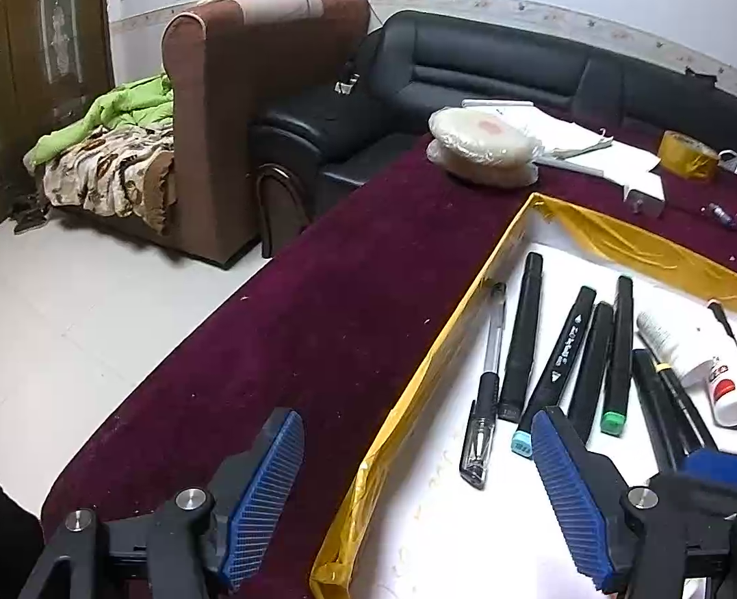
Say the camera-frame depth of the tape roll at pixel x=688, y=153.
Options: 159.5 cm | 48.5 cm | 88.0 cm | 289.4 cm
48.5 cm
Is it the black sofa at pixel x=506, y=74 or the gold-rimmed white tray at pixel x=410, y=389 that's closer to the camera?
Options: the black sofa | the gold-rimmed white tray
the gold-rimmed white tray
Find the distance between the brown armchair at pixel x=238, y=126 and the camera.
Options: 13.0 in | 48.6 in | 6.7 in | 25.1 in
48.6 in
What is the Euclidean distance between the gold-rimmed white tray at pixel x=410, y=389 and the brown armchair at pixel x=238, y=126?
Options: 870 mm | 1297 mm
1297 mm
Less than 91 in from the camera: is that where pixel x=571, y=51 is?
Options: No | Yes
Yes
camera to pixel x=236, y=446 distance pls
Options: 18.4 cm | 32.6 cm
18.4 cm
